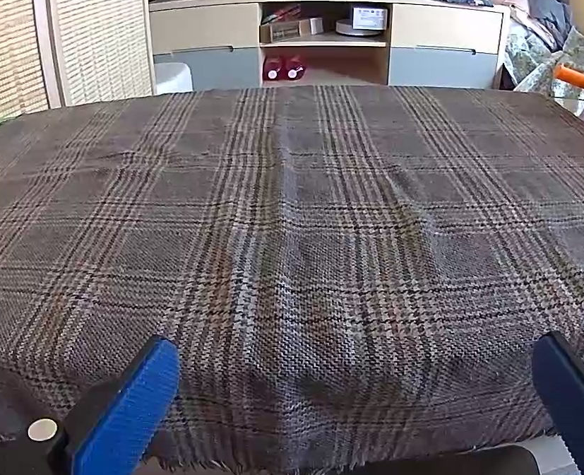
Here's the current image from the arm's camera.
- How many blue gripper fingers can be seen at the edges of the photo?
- Two.
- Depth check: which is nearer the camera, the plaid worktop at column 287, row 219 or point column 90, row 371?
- Point column 90, row 371.
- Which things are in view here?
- In view are a plaid cloth, two blue gripper fingers, a cabinet with drawers and open shelves, a pair of red items on a shelf, some boxes, a woven panel, bunched fabric and part of an orange object.
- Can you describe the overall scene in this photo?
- A brown and grey plaid cloth with a frayed edge covers a wide flat surface, with nothing resting on its middle. Two blue gripper fingers reach in from the lower corners. Behind the cloth is a low cabinet with drawers and open shelves holding a few items.
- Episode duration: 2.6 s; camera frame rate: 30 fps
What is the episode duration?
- The episode duration is 2.6 s.
